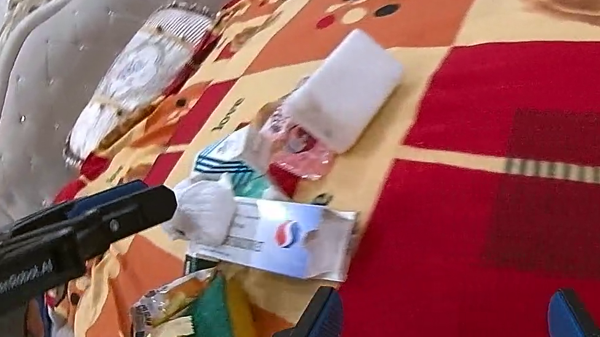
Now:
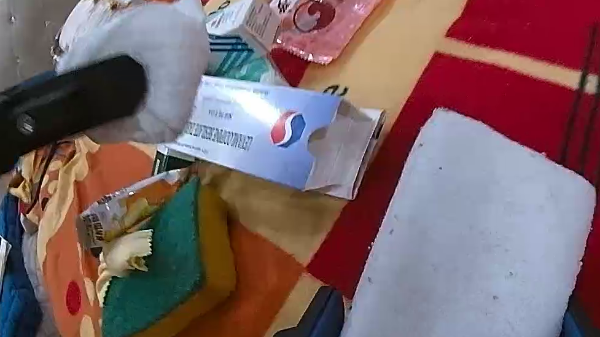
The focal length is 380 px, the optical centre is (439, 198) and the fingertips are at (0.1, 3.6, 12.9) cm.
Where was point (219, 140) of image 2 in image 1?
[237, 245]
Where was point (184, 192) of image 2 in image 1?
[213, 286]
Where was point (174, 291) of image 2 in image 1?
out of view
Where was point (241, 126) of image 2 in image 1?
[252, 233]
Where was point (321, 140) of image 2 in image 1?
[314, 239]
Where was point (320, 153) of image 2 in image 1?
[315, 249]
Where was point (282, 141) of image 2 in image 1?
[284, 243]
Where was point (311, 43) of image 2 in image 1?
[301, 162]
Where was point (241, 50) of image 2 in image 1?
[244, 171]
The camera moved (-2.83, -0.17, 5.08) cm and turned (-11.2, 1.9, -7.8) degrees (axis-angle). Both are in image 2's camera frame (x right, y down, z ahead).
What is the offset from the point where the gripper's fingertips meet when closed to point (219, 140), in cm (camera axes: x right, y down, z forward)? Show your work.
Match in image 1: (237, 245)
Lens distortion: too large to triangulate
Depth by eye: about 16.5 cm
Right of the camera: about -11.0 cm
Down from the camera: about -2.9 cm
Offset = (right, down, depth) - fingertips = (-11.0, -2.9, 16.5) - (0.1, 3.6, 12.9) = (-11.1, -6.5, 3.6) cm
If I closed now, would that point be between the fingertips? no
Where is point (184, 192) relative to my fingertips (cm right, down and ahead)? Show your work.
Match in image 1: (213, 286)
Lens distortion: too large to triangulate
Depth by eye: about 16.5 cm
Right of the camera: about -13.2 cm
Down from the camera: about -0.3 cm
Offset = (right, down, depth) - fingertips = (-13.2, -0.3, 16.5) - (0.1, 3.6, 12.9) = (-13.3, -3.9, 3.6) cm
If I closed now, would that point be between the fingertips? no
